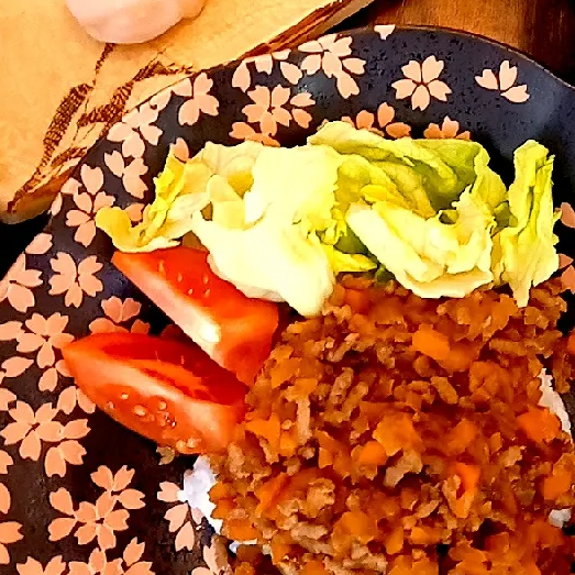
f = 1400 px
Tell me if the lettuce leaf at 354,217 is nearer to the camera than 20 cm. no
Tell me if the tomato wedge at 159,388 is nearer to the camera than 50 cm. yes
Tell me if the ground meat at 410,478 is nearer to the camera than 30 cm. no
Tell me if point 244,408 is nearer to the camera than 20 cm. no
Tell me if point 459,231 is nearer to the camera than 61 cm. yes
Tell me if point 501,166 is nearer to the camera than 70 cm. yes
